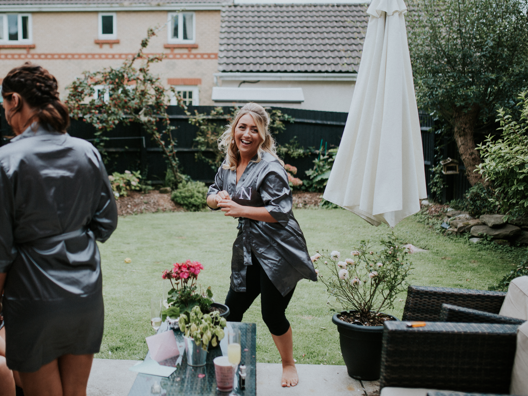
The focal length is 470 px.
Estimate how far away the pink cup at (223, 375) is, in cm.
231.1
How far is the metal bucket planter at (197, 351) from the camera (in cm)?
253.1
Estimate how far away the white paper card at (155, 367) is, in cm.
252.3
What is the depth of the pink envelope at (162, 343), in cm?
261.7
